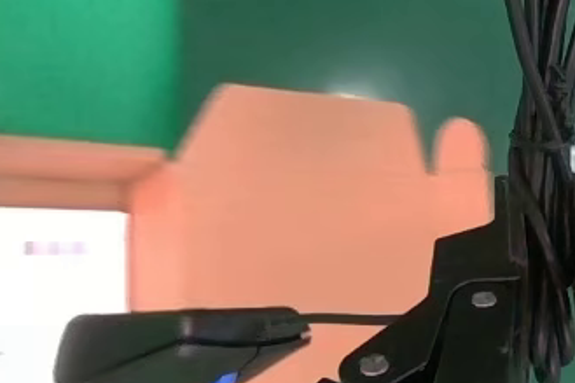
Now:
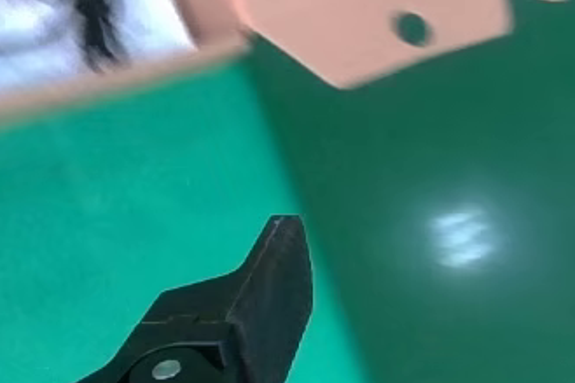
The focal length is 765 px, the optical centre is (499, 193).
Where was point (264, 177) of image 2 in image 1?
out of view
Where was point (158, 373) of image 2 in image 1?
on the gripper
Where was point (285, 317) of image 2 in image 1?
on the gripper
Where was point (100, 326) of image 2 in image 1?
out of view
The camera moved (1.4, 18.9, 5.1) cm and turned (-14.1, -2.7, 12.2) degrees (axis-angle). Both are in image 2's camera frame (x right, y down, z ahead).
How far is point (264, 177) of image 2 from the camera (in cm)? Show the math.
In image 1: out of view, so can't triangulate
Estimated depth ≈ 43.8 cm
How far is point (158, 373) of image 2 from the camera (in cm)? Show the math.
In image 1: it moves with the camera, so can't triangulate
Estimated depth ≈ 9.9 cm
